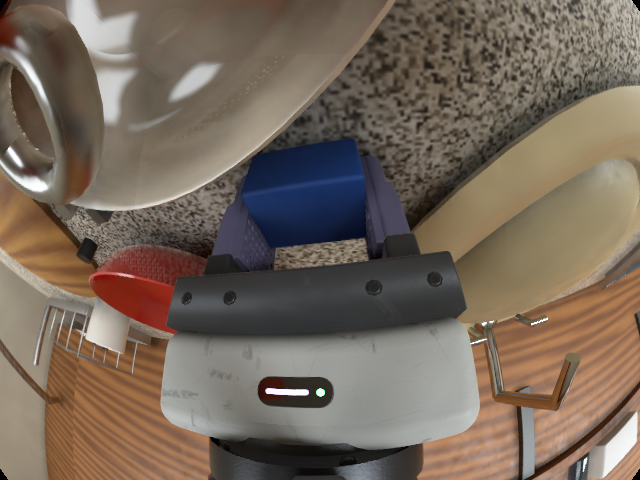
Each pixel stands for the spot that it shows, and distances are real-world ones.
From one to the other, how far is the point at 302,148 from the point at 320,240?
45mm

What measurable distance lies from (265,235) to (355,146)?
5.8 centimetres

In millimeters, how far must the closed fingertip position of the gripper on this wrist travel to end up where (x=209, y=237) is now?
92

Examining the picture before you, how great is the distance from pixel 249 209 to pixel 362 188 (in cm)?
4.7

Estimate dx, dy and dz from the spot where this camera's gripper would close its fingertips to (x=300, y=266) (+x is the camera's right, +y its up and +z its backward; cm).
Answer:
(-1.3, -5.0, -7.4)

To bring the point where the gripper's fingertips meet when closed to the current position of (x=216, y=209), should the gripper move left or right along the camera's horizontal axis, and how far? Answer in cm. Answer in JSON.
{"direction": "left", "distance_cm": 6.3}

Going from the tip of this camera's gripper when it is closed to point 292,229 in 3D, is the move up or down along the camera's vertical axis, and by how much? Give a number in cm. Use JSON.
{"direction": "down", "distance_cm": 2.3}

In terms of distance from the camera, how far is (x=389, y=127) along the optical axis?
10.0 centimetres

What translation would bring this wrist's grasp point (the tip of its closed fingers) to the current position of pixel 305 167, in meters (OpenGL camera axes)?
(-0.002, 0.002, 0.036)

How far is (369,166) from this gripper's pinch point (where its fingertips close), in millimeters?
37

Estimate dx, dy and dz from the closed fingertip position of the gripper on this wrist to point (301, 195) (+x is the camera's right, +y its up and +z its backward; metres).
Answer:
(-0.004, -0.010, 0.037)

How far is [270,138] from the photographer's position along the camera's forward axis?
5.2cm

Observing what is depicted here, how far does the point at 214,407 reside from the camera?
0.05 metres

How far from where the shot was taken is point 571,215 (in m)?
0.11

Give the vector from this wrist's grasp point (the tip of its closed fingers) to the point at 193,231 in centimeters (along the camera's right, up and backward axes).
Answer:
(-9.1, -2.1, -3.1)

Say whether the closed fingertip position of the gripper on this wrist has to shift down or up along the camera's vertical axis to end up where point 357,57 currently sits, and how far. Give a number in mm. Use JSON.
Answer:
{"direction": "up", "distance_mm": 44}

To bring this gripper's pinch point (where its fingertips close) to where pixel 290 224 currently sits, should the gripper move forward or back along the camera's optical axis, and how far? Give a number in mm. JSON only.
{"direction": "back", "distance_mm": 23}

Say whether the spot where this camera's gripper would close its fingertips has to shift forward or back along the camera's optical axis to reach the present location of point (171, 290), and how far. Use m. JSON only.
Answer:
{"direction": "forward", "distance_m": 0.102}

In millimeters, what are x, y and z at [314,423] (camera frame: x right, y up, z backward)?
(-1, -43, -44)

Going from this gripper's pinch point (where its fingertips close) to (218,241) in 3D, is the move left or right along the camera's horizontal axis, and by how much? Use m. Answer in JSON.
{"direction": "left", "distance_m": 0.038}
